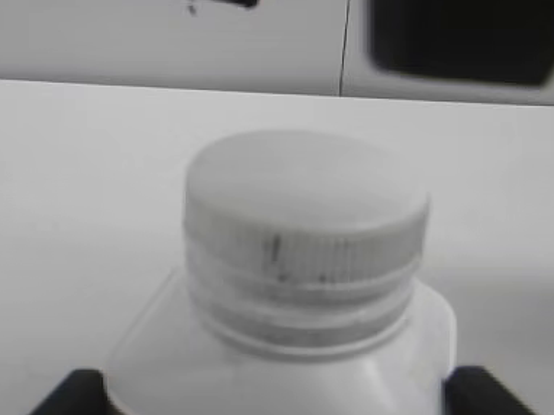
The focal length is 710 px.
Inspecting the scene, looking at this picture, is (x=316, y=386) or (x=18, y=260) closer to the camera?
(x=316, y=386)

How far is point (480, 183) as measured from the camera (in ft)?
1.483

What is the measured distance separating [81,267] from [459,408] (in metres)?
0.268

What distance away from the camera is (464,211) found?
42.1 centimetres

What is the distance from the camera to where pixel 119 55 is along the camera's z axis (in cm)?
55.4

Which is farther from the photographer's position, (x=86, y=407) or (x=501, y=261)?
(x=501, y=261)

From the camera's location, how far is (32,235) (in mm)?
371

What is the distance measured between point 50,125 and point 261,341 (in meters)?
0.440

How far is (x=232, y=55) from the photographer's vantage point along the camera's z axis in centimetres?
55.3

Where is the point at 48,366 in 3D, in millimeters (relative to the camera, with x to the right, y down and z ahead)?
(-92, 64, 287)

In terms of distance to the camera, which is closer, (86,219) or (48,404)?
(48,404)

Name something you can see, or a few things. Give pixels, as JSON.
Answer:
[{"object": "cap", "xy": [306, 231]}]

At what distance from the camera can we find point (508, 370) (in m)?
0.304

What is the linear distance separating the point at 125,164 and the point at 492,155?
0.245 meters

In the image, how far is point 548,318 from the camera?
1.099ft

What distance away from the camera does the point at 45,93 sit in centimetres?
55.4

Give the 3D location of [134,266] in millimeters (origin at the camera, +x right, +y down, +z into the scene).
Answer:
(-70, 29, 349)

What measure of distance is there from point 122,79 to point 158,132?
0.314 ft
